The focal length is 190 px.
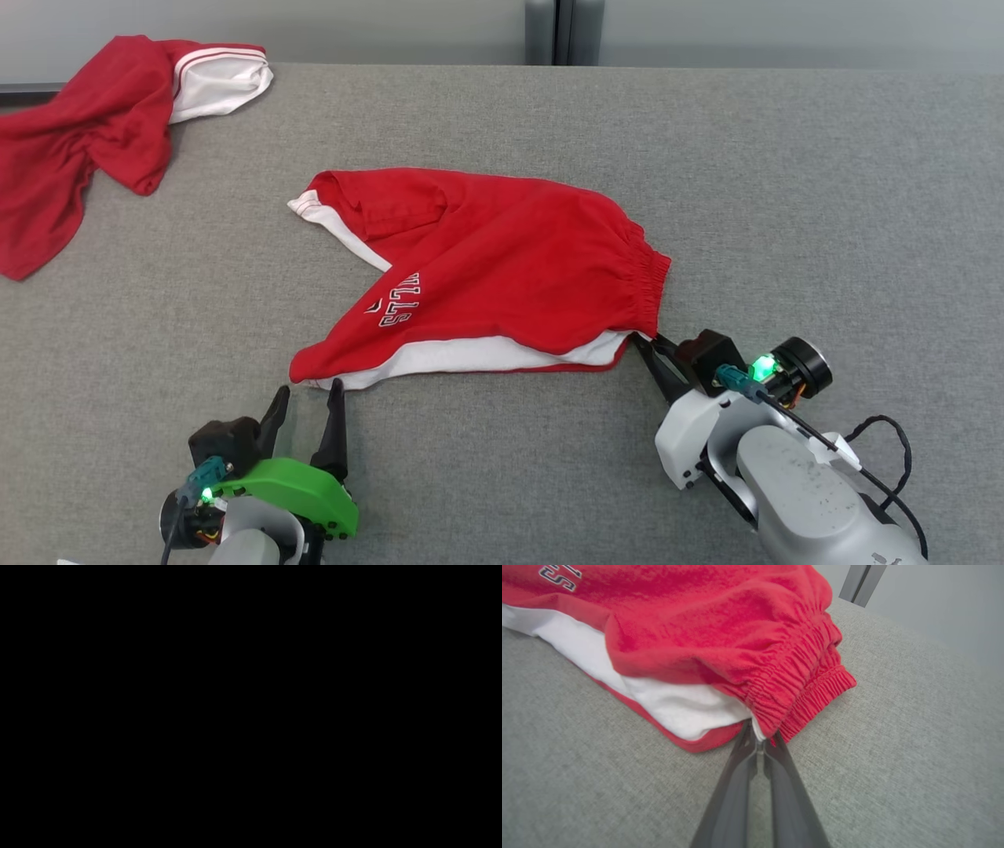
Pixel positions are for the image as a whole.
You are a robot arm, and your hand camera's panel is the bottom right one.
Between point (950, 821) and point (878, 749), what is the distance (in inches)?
1.94

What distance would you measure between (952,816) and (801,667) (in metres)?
0.116

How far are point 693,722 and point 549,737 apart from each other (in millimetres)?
91

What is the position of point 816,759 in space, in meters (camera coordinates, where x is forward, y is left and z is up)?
(0.110, -0.037, -0.031)

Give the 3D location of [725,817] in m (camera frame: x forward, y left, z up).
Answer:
(0.056, 0.008, -0.033)

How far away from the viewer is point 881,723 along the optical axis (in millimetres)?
128

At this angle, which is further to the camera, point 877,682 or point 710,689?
point 877,682

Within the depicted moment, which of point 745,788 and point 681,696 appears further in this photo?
point 681,696

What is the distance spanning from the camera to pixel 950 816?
0.098 m

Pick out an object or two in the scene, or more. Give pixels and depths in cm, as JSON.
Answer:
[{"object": "garment", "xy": [722, 639], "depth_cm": 11.3}]

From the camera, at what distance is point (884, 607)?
0.479 meters

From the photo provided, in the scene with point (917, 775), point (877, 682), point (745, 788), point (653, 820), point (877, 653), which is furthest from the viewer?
point (877, 653)

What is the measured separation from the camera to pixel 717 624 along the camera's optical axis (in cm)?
11.5

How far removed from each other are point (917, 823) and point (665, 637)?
0.178m

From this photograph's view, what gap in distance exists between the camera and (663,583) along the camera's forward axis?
0.490 feet

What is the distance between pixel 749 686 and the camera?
8.7cm

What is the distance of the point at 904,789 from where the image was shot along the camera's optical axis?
105 mm

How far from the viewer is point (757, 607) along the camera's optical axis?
105 millimetres
